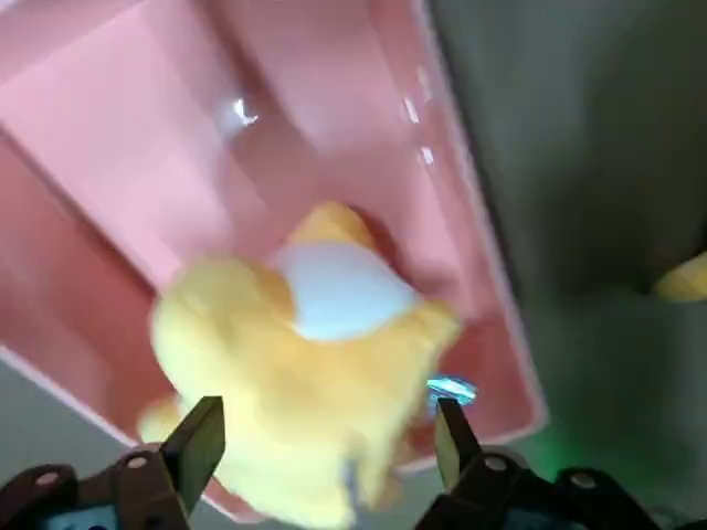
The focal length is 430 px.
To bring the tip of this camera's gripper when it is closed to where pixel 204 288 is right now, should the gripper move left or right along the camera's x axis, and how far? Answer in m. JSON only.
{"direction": "left", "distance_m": 0.057}

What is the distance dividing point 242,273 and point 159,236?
0.127m

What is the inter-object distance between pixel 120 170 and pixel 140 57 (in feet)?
0.224

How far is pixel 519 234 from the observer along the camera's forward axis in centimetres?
31.2

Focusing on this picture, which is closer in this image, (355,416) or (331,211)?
(355,416)

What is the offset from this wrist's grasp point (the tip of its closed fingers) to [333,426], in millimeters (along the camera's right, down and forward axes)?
(-1, 14, 23)

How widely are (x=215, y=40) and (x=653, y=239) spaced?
0.332 metres

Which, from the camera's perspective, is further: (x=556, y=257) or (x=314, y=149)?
(x=556, y=257)

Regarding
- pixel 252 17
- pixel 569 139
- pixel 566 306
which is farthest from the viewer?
pixel 566 306

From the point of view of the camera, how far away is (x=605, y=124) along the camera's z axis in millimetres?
269

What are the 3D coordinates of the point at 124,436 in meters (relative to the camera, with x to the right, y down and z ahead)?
(-0.137, 0.098, 0.252)

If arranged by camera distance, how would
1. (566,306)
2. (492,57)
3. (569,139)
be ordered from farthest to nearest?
(566,306)
(569,139)
(492,57)

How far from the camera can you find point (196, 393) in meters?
0.181

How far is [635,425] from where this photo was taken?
471mm

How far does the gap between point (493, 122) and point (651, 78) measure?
0.096 m

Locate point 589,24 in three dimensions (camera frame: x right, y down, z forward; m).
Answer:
(0.130, -0.137, 0.235)

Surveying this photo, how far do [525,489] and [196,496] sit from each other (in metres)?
0.088

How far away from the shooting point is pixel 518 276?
0.335m

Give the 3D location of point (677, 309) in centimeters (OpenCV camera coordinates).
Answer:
(28.2, 3.4, 37.1)

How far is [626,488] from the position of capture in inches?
21.77

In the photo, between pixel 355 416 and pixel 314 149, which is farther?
pixel 314 149

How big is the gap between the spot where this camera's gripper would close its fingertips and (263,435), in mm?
40

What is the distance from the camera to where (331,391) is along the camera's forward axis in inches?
7.23

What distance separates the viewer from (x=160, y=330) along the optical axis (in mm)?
179

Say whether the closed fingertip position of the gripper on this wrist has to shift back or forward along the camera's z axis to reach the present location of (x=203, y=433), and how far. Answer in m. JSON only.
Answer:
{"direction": "back", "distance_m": 0.031}

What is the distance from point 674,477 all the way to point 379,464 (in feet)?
1.858

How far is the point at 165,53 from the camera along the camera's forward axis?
22.6 cm
